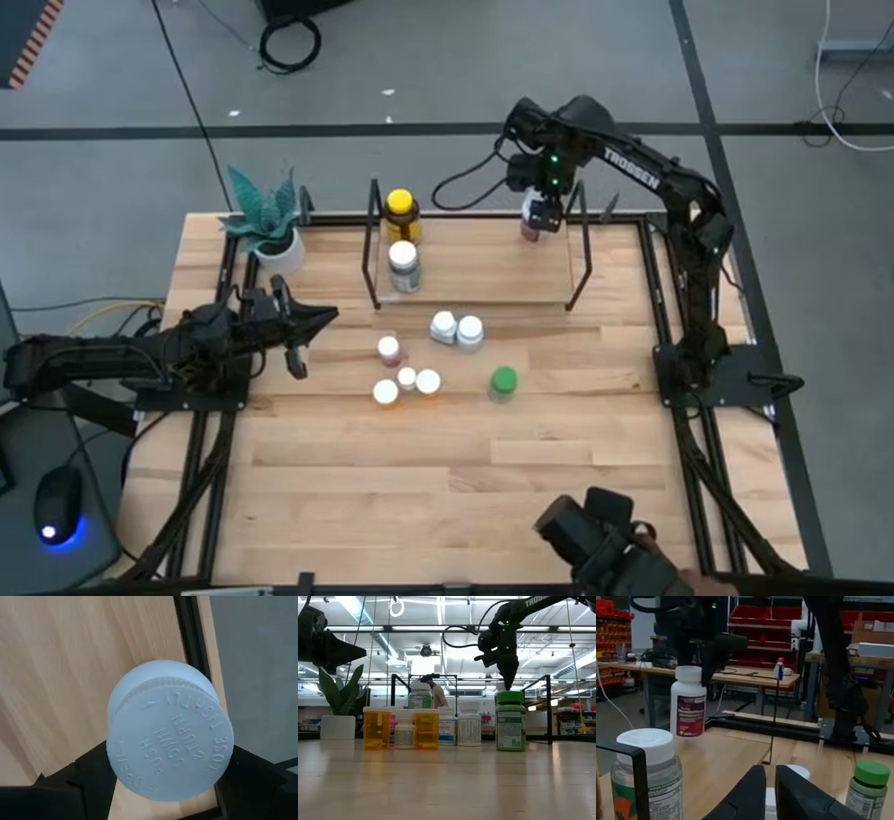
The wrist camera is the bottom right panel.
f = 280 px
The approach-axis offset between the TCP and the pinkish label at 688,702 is four hundred twenty-one millimetres.
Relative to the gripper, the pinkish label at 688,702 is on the left.
